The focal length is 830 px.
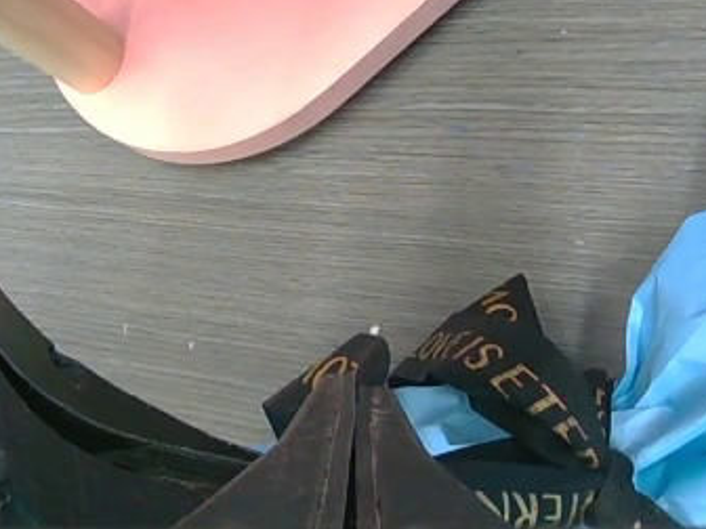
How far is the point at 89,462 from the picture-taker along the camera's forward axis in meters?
0.124

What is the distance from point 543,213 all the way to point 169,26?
17.1 centimetres

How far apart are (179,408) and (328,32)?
0.523 feet

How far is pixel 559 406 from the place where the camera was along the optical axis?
0.595 ft

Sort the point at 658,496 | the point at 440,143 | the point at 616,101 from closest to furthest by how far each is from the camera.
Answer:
the point at 658,496 → the point at 616,101 → the point at 440,143

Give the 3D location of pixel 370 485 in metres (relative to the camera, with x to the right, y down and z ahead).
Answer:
(0.002, 0.026, 0.097)

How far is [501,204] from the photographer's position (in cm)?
30.3

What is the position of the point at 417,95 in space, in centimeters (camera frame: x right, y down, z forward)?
(2.5, -6.6, 32.6)

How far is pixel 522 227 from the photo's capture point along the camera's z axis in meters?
0.298

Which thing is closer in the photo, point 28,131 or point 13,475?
point 13,475

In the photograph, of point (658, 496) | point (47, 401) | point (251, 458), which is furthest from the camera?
point (658, 496)

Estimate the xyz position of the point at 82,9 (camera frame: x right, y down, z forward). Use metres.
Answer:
(-0.107, -0.101, 0.332)

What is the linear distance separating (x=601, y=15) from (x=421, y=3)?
0.067m

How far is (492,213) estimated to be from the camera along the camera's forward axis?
0.303m

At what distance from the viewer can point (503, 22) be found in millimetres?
319

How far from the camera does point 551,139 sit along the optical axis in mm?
301

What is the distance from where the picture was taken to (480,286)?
0.299m

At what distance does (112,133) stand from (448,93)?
0.139 meters

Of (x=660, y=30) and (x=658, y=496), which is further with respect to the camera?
(x=660, y=30)

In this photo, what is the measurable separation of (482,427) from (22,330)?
0.105 meters

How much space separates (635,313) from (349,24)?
0.537 feet

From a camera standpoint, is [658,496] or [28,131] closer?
[658,496]

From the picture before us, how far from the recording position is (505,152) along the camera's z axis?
30.7 centimetres
